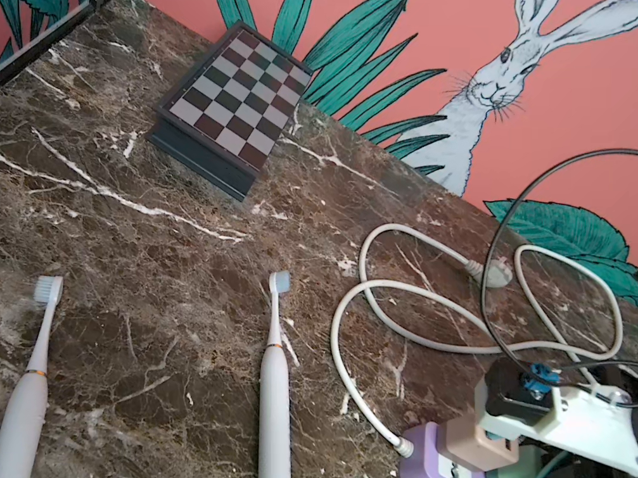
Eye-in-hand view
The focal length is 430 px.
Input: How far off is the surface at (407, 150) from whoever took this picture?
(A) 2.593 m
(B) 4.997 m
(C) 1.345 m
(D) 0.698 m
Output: D
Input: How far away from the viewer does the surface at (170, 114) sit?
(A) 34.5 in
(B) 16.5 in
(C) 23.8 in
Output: B
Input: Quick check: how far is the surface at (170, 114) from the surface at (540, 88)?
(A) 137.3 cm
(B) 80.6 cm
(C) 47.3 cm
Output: C
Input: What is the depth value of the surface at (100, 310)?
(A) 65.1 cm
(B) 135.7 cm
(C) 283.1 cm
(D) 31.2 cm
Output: D
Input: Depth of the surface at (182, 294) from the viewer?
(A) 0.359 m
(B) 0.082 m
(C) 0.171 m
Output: A
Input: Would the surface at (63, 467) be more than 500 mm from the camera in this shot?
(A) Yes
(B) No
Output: B
